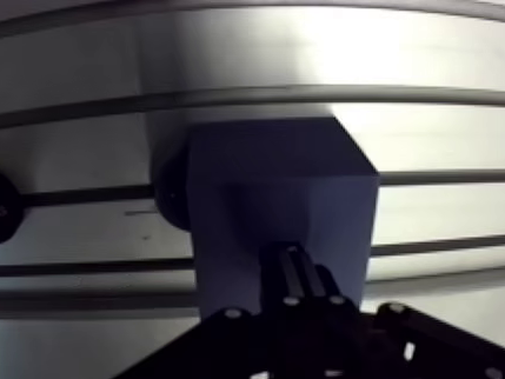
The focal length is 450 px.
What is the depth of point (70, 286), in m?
0.283
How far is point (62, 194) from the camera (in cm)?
25.3
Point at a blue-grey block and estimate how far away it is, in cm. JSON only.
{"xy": [283, 175], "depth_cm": 16.9}
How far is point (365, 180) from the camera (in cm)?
16.5
